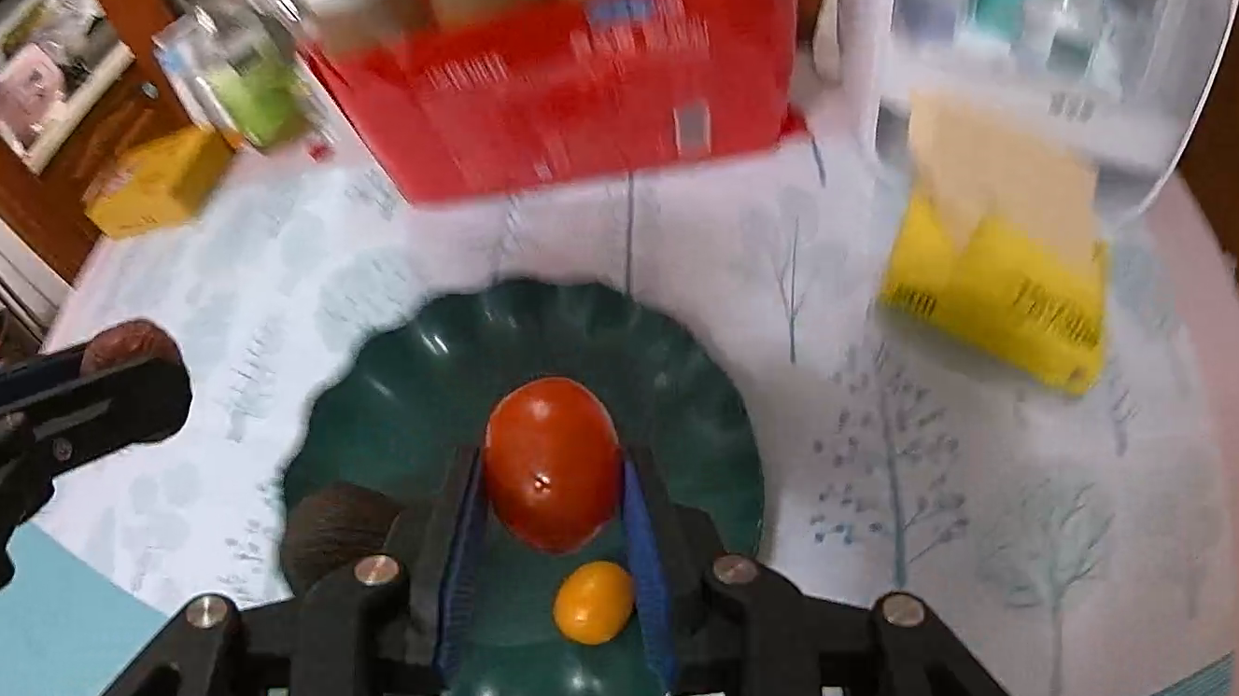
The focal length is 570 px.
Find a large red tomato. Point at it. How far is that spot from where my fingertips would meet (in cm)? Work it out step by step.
Where the fingertips would meet: pixel (557, 469), depth ~ 12.9 cm
Large red tomato: pixel (552, 460), depth ~ 11.3 cm
Ahead = object depth - fingertip depth = 11.3 - 12.9 = -1.6 cm
Right of the fingertips ~ -0.1 cm
Down from the fingertips ~ -0.6 cm
Straight-line distance = sqrt(ahead**2 + right**2 + down**2) = sqrt((-1.6)**2 + (-0.1)**2 + (-0.6)**2) = 1.7 cm
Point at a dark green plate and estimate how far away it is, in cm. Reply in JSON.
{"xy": [422, 384], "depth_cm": 30.7}
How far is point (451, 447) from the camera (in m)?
0.286
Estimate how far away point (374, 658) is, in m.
0.068
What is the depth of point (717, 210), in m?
0.341
